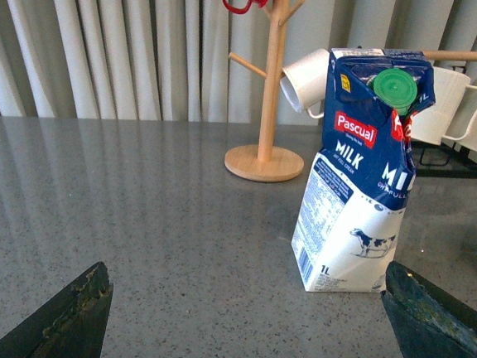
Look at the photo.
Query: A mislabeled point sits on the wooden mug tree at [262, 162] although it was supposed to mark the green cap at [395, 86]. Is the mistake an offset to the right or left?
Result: left
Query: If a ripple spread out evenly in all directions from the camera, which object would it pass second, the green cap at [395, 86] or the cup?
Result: the cup
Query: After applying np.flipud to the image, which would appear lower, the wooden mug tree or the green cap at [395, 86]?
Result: the green cap
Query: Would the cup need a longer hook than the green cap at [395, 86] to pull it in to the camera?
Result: yes
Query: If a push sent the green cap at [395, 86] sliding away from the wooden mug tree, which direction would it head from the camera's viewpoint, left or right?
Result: right
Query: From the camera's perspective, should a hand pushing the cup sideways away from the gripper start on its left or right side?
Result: left
